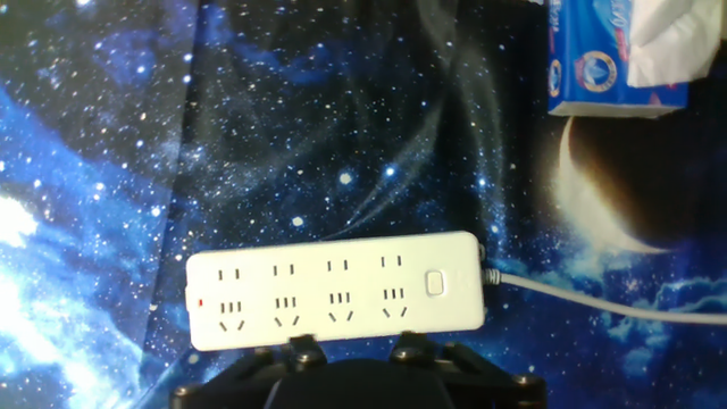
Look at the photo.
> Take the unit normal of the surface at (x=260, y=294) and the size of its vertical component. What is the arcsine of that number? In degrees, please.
88
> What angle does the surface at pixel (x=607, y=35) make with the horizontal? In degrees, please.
1
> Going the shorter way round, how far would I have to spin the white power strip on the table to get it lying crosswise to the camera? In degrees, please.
4
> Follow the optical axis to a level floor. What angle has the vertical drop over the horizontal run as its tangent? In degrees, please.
89
